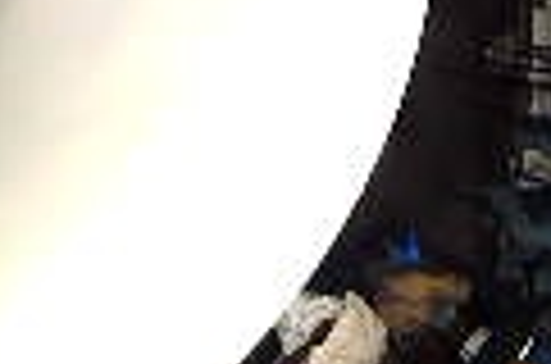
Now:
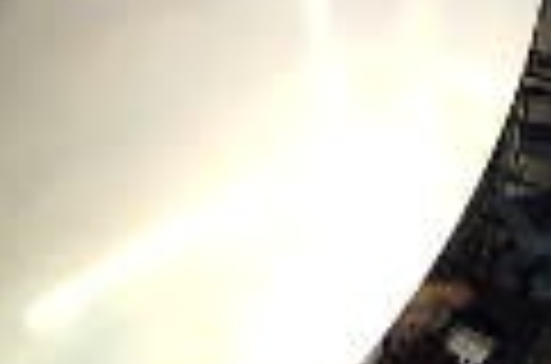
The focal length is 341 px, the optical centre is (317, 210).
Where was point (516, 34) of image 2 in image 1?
[399, 17]
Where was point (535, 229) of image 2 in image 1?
[531, 221]
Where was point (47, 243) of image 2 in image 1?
[8, 185]
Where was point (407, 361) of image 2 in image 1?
[415, 360]
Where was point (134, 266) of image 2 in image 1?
[58, 202]
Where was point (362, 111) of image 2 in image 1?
[216, 95]
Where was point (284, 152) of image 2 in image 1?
[153, 127]
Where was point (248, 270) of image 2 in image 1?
[140, 213]
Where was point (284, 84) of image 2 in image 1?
[146, 82]
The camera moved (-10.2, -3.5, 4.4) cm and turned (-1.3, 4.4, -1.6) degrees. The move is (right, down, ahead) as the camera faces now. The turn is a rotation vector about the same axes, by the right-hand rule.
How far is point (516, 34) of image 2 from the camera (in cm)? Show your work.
Match in image 1: (399, 17)
Lens distortion: too large to triangulate
Depth ≈ 22.7 cm
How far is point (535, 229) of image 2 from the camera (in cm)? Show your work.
Match in image 1: (531, 221)
Lens distortion: too large to triangulate
Depth ≈ 107.0 cm
